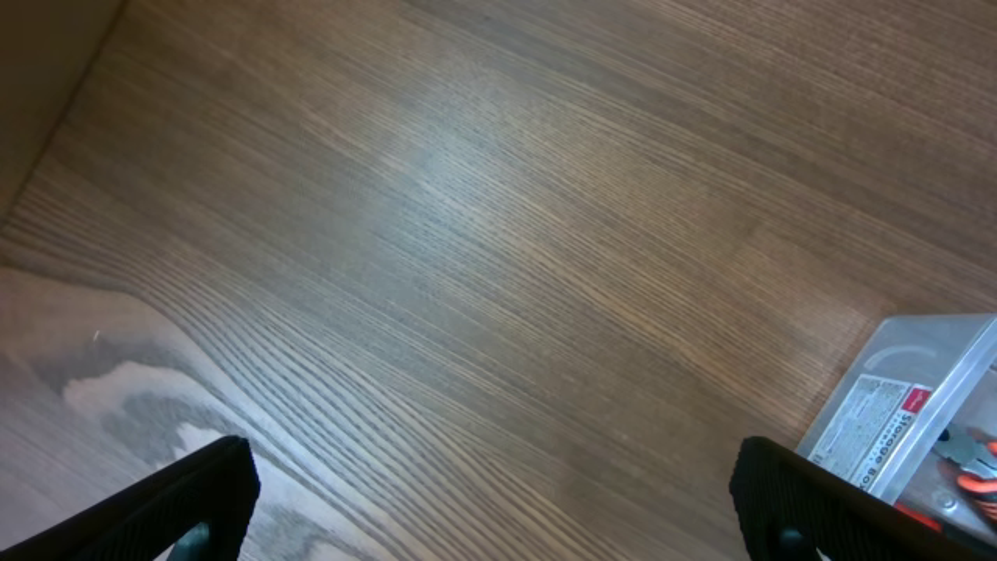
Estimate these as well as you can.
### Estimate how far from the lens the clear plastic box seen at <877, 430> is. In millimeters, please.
237

